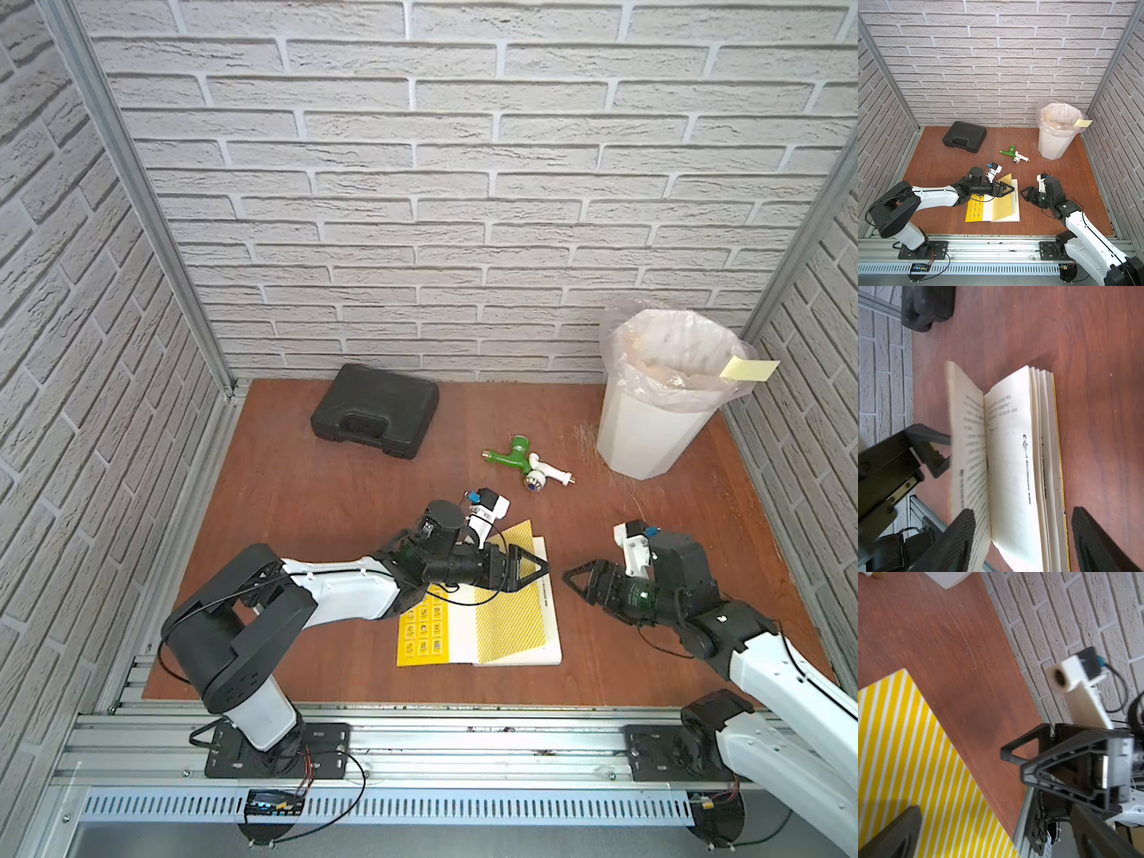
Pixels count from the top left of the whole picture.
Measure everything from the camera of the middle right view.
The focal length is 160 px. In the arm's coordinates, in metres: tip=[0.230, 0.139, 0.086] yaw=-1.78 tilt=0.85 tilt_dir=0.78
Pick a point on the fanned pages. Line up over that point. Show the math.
Fanned pages: at (1014, 447)
Where the gripper would land: (1085, 479)
Offset right in the picture ≈ -0.065 m
Offset up in the picture ≈ 0.026 m
Picture right, in the arm's axes = (cos(yaw), sin(yaw)) = (cos(-1.78), sin(-1.78)) = (-0.208, -0.978)
Picture up, in the arm's axes = (-sin(yaw), cos(yaw)) = (0.978, -0.208)
Move = offset right × picture right + offset up × picture up = -0.065 × (-0.208, -0.978) + 0.026 × (0.978, -0.208) = (0.039, 0.058) m
Target = tip + move = (0.230, 0.139) + (0.039, 0.058) = (0.269, 0.197) m
Length of the move = √(0.039² + 0.058²) = 0.070 m
Already lined up (within 0.02 m)? 0.070 ≥ 0.02, so no
